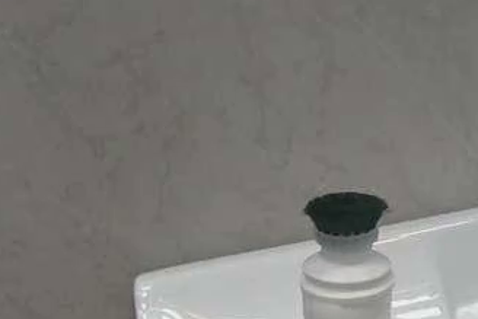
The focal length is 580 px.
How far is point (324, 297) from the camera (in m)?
0.230
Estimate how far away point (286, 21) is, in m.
0.376
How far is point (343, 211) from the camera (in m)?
0.227
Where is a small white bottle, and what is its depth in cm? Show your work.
Position in the image: (346, 318)
Edges: (303, 305), (391, 305)
Size in pixels = 391 − 303 = 88 px
True size ≈ 3.6 cm
Depth = focal length × true size / size in pixels = 580 × 3.6 / 88 = 23.7 cm
